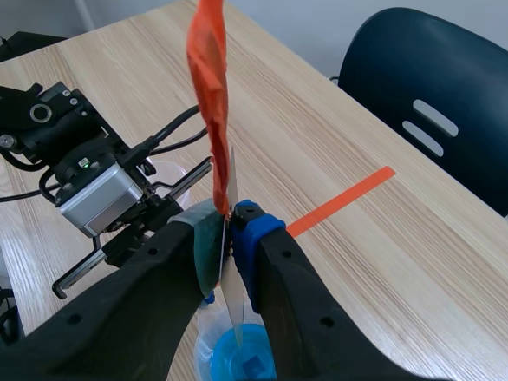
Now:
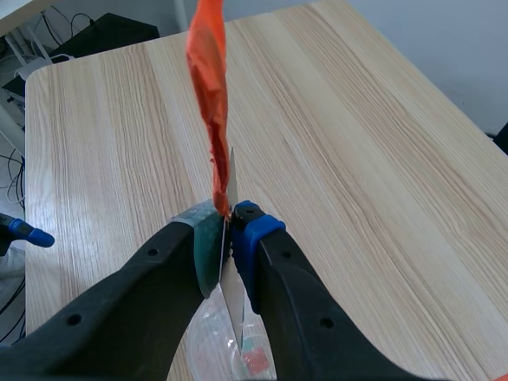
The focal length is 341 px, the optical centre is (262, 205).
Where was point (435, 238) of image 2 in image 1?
[285, 137]
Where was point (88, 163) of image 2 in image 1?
hidden
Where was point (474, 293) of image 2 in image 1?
[310, 164]
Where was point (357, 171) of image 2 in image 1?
[230, 107]
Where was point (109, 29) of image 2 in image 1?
[22, 44]
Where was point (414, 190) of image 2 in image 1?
[270, 112]
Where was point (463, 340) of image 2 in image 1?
[302, 190]
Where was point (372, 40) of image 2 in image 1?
[238, 18]
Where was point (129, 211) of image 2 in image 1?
hidden
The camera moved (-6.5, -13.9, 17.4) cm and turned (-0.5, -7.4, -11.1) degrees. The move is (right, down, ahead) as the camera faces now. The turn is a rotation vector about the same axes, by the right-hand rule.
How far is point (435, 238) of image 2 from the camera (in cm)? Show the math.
In image 1: (285, 137)
Lens distortion: small
Corrected for the turn = (285, 137) rotated by (0.5, 7.4, 11.1) degrees = (343, 143)
Disparity in y = 143 - 238 = -95 px
Pixels from centre = 143 - 205 = -62 px
Depth = (focal length * move down - pixels from centre * move ahead) / disparity = (341 * (-13.9) - (-62) * 17.4) / (-95) = (-4739.9 - (-1078.8)) / (-95) = -3661.1 / (-95) = 38.5 cm
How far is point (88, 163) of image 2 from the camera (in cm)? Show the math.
In image 1: hidden, so can't triangulate
Estimated depth: about 46.6 cm
